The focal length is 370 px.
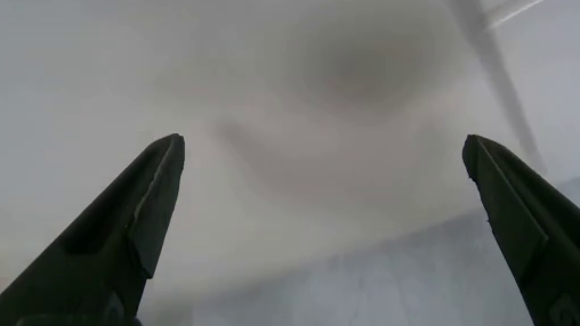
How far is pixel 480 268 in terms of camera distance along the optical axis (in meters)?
0.581

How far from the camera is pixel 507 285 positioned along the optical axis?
560mm

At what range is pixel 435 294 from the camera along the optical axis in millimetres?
619

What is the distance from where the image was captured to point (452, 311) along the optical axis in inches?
23.77

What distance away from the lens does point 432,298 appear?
62.2 centimetres

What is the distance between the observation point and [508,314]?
558mm

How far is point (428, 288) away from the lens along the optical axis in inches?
24.62

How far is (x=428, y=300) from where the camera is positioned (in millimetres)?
626

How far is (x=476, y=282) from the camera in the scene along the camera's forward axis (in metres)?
0.585

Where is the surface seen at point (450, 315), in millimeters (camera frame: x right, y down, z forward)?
(262, 249, 606)
